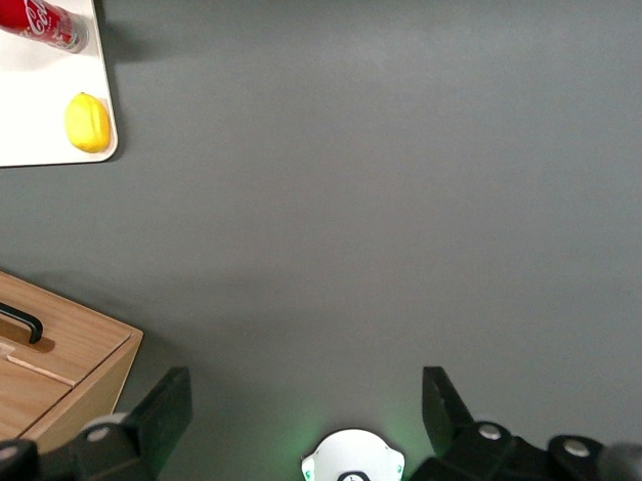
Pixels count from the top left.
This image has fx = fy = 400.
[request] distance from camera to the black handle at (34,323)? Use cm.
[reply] About 55.2 centimeters
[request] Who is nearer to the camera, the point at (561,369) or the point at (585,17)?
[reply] The point at (585,17)
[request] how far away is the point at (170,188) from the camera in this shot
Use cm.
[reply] About 61.7 centimeters
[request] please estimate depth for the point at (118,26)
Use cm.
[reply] About 55.9 centimeters
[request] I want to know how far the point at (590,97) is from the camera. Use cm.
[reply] About 58.6 centimeters
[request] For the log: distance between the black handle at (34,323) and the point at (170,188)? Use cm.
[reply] About 26.6 centimeters
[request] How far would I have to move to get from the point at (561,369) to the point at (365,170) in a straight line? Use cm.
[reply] About 50.9 centimeters
